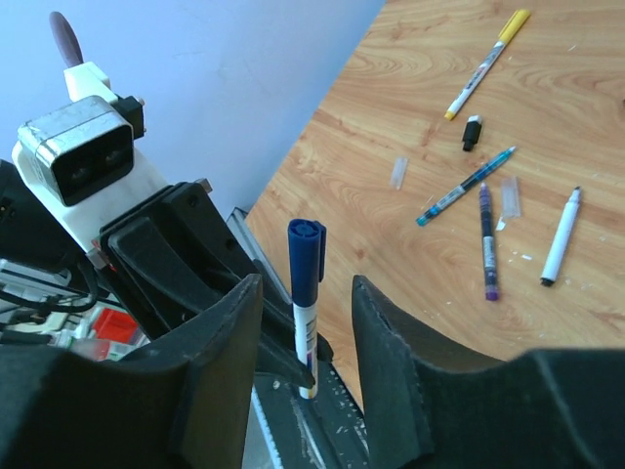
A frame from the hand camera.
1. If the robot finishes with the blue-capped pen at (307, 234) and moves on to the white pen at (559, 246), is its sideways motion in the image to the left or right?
right
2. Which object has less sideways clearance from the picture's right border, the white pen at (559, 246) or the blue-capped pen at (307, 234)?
the white pen
